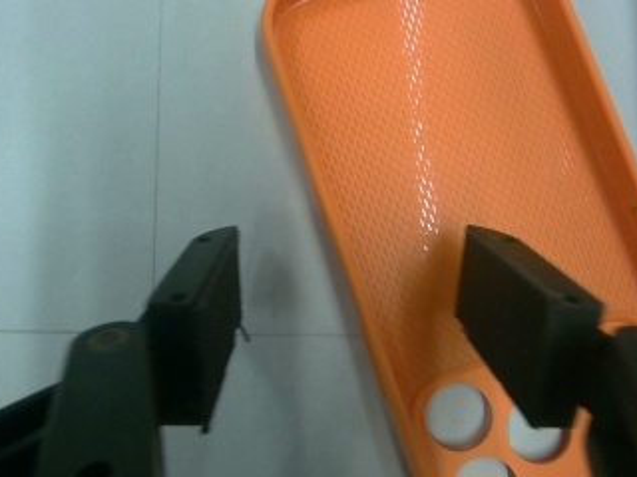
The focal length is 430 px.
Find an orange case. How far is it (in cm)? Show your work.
Position in the image: (456, 124)
Opposite edges: (345, 267), (633, 162)
Apparent size = √((633 − 345)² + (267 − 162)²) = 307 px
Actual size ≈ 7.6 cm
Distance = focal length × actual size / apparent size = 430 × 7.6 / 307 = 10.6 cm
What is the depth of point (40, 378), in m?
0.11
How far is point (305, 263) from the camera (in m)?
0.12
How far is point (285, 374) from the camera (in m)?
0.11
